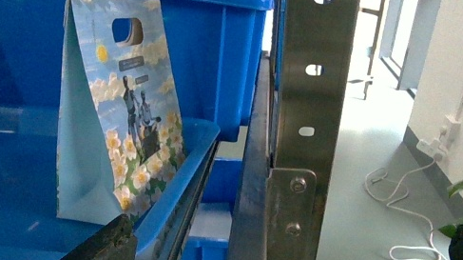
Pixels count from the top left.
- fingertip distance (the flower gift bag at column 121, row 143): 19.4cm
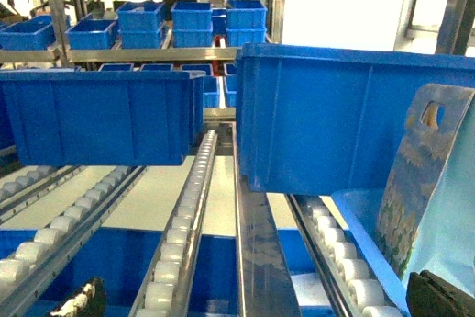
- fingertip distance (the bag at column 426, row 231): 22.1cm
